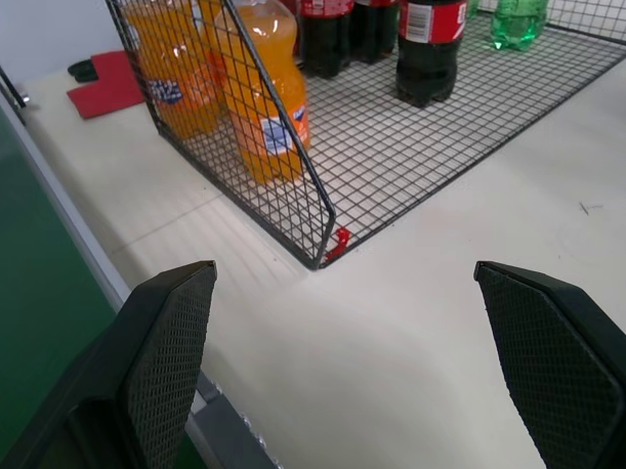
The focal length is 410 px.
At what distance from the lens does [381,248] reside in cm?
28.5

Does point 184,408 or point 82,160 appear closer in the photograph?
point 184,408

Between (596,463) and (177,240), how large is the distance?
0.289 metres

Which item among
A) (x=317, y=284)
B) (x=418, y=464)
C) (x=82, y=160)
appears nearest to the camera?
(x=418, y=464)

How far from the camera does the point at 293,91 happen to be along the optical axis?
296mm

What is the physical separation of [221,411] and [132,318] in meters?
0.097

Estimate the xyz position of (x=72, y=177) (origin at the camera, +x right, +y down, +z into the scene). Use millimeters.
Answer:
(-225, -53, 375)

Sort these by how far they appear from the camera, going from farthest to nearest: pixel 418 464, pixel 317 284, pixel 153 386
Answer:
pixel 317 284 > pixel 418 464 > pixel 153 386

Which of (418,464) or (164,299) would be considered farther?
(418,464)

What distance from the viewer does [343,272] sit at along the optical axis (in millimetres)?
274

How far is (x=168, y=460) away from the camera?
6.8 cm

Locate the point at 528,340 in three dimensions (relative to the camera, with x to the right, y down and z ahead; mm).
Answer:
(43, 21, 81)

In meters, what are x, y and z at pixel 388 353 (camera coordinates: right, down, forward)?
(0.043, 0.068, 0.230)

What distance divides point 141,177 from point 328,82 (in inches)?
9.07

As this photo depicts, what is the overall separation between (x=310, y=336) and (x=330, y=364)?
2.1 centimetres

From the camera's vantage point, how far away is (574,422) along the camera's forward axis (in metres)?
0.066

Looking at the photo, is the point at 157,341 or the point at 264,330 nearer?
the point at 157,341

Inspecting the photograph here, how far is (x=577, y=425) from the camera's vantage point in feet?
0.215

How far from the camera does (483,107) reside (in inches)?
15.95

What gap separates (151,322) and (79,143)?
42.4 cm

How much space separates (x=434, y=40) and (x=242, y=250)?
9.88 inches

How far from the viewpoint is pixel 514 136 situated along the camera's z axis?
0.367 m

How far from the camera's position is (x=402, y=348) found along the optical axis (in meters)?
0.232
